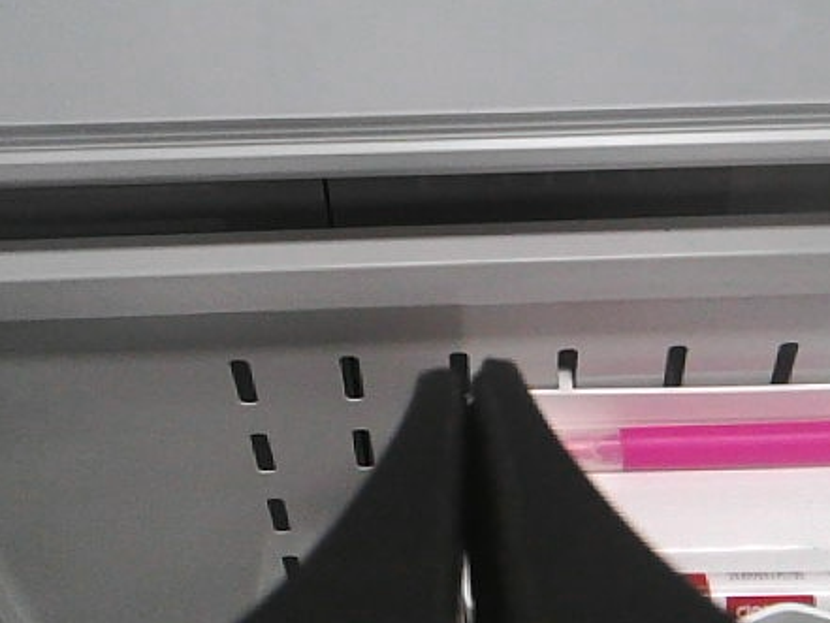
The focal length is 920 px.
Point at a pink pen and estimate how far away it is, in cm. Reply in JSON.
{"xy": [791, 443], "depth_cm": 34.7}
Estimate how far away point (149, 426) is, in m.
0.37
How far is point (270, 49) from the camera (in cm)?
26.4
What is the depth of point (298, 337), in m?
0.35
